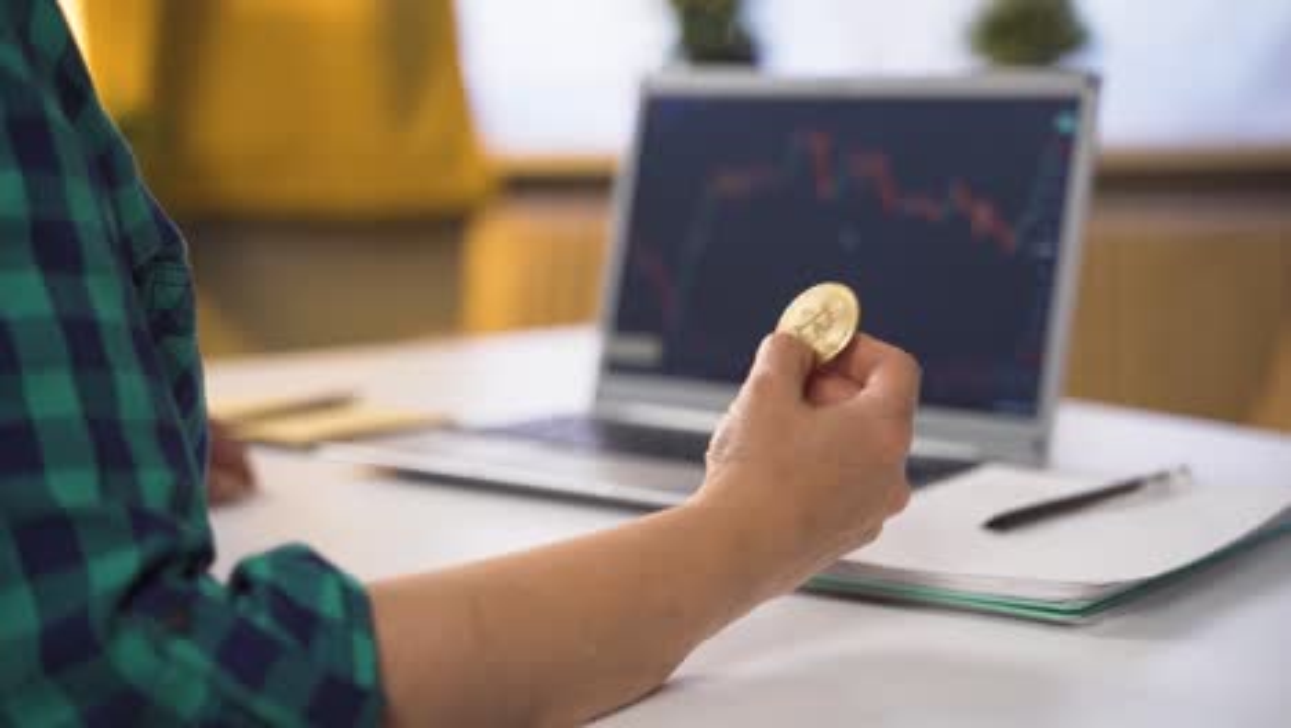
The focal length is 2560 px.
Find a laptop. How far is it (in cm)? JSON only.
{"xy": [795, 227], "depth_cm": 160.6}
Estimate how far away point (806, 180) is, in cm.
161.4
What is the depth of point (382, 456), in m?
1.465
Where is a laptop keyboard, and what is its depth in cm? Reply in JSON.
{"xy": [674, 445], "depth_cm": 150.8}
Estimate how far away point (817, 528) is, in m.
1.069
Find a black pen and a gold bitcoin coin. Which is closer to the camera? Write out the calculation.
Black pen: pixel (1077, 500), depth: about 126.4 cm
Gold bitcoin coin: pixel (823, 318), depth: about 114.5 cm
Compare the depths: 114.5 < 126.4
Closer: gold bitcoin coin
